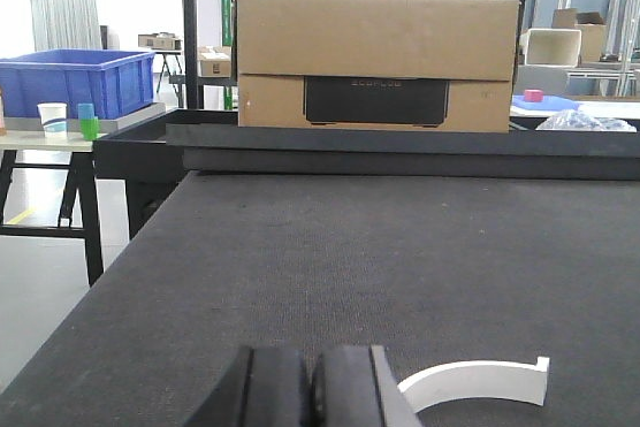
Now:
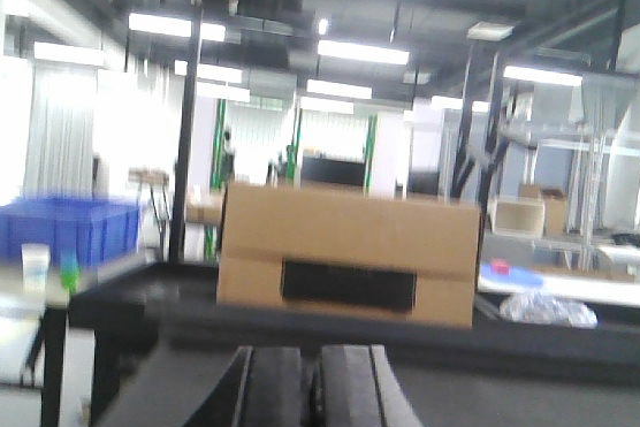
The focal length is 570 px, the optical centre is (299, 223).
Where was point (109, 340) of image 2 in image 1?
[139, 184]
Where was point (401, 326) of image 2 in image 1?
[432, 134]
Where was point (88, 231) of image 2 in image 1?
[100, 79]
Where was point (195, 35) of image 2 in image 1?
out of view
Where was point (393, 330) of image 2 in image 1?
[424, 140]
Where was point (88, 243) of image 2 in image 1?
[102, 92]
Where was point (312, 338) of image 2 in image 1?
[340, 155]
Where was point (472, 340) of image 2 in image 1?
[509, 145]
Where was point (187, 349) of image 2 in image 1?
[214, 176]
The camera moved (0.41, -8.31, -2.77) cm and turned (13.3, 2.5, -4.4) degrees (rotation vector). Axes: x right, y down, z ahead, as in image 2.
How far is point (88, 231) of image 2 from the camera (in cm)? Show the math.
In image 1: (100, 79)
Lens distortion: small
Corrected for the turn = (100, 79) rotated by (-13.3, -2.5, 4.4) degrees = (85, 198)
Parallax in y = 198 − 231 = -33 px
Pixels from centre = 198 − 223 = -25 px
Depth = (focal length × move down − pixels from centre × move ahead) / parallax = (570 × (-8.31) − (-25) × (-2.77)) / (-33) = (-4736.7 − 69.25) / (-33) = -4805.95 / (-33) = 145.6 cm
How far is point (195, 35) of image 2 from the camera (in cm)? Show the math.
In image 1: out of view, so can't triangulate
Estimated depth ≈ 180.9 cm
